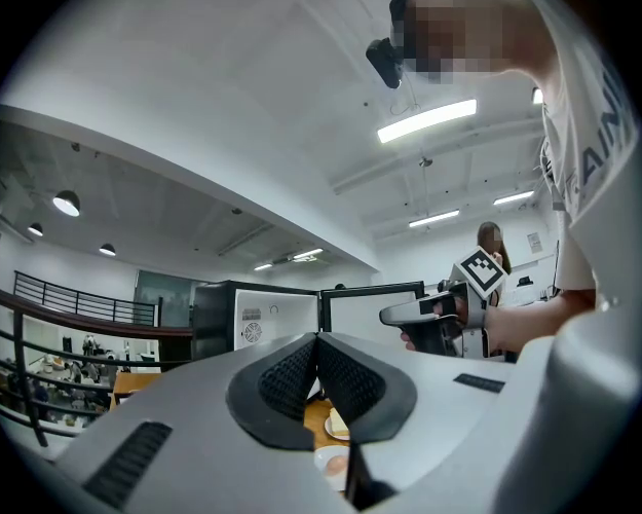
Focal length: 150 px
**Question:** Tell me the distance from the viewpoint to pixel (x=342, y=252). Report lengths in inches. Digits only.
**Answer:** 120.0

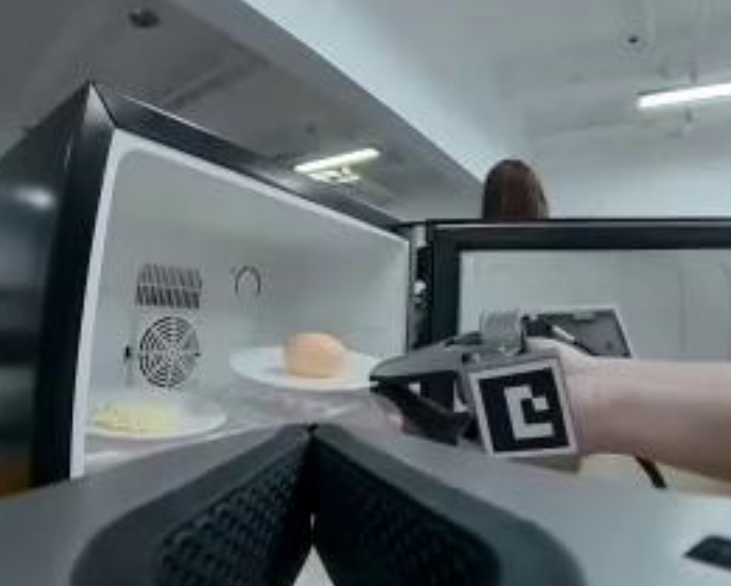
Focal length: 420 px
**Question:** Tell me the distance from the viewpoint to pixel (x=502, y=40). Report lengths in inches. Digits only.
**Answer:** 124.4

